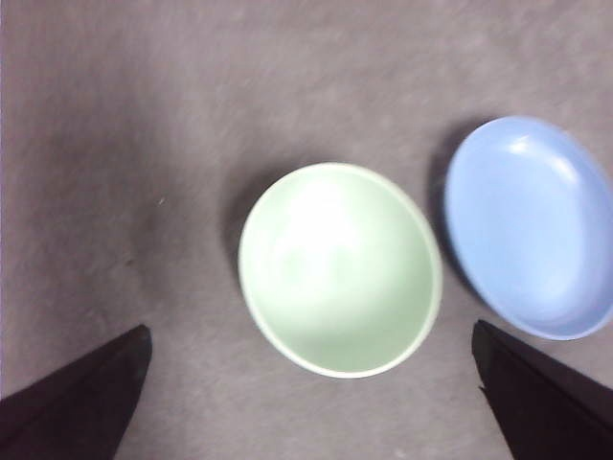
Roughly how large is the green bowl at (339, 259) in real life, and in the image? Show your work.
Actual size ≈ 13.8 cm
Opposite edges: (263, 194), (416, 347)
Apparent size = √((416 - 263)² + (347 - 194)²) = 216 px
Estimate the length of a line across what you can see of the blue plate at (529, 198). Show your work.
Actual size ≈ 19.6 cm
Opposite edges: (528, 118), (528, 332)
Apparent size = 332 - 118 = 214 px
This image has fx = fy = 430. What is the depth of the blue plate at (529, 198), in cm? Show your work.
Distance = focal length × actual size / apparent size = 430 × 19.6 / 214 = 39.4 cm
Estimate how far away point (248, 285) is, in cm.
25.2
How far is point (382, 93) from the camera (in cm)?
39.0
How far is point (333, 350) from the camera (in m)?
0.282
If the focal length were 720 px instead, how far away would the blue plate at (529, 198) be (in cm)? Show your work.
Distance = focal length × actual size / apparent size = 720 × 19.6 / 214 = 65.9 cm
